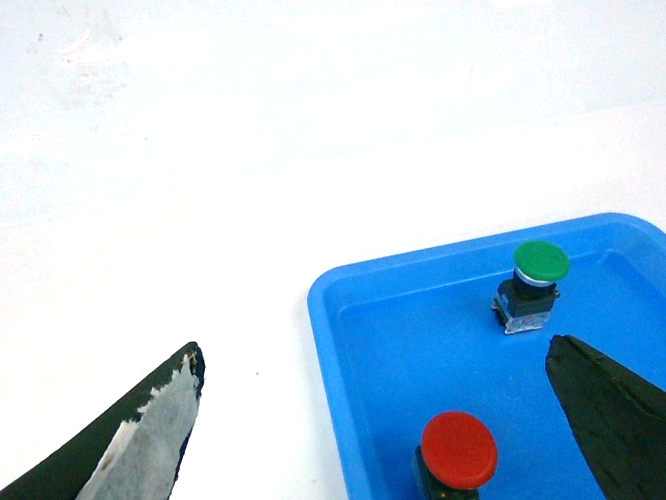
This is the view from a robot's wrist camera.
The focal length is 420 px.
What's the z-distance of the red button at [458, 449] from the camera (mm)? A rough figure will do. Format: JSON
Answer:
{"estimate_mm": 213}
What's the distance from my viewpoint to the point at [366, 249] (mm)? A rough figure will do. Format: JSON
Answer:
{"estimate_mm": 425}
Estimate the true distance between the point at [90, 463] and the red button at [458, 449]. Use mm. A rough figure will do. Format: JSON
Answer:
{"estimate_mm": 189}
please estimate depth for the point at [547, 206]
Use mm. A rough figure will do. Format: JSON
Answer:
{"estimate_mm": 455}
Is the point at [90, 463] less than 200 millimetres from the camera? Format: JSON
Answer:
{"estimate": true}
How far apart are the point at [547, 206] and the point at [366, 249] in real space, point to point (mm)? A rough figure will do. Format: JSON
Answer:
{"estimate_mm": 205}
